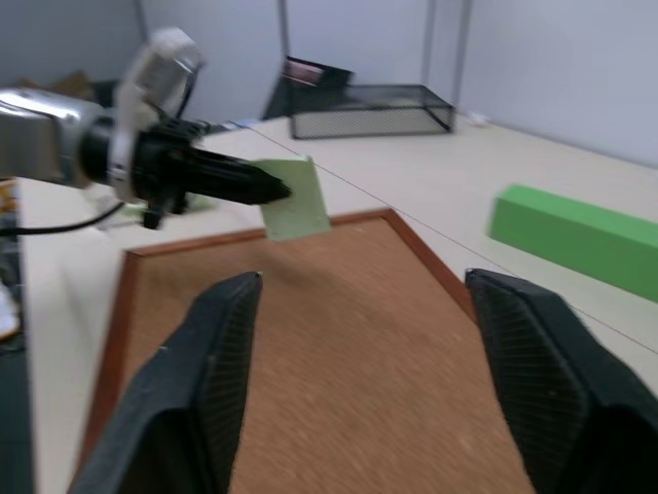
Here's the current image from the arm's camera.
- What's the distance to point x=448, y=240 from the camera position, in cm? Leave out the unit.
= 42.4
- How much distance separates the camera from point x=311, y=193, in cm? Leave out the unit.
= 30.8
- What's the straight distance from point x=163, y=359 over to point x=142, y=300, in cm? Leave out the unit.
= 32.1
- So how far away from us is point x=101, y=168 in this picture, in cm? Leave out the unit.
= 27.5
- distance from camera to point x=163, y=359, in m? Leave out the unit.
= 0.065
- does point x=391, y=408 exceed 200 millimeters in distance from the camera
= yes
